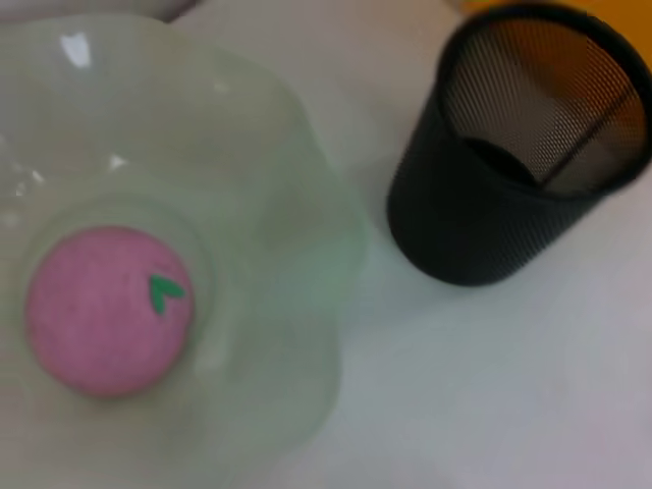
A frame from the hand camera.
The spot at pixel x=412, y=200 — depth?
I'd estimate 27.6 centimetres.
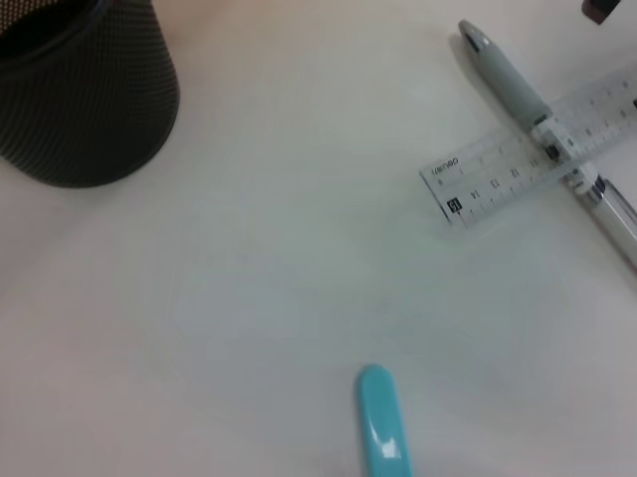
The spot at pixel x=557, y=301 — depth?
I'd estimate 25.2 centimetres.
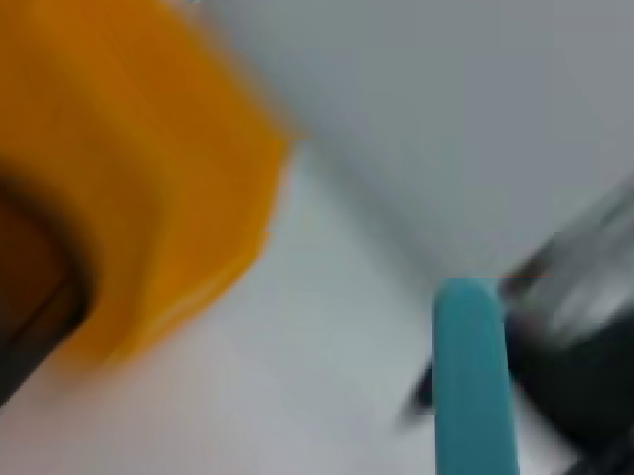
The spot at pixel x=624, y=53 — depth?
I'd estimate 76.9 centimetres.
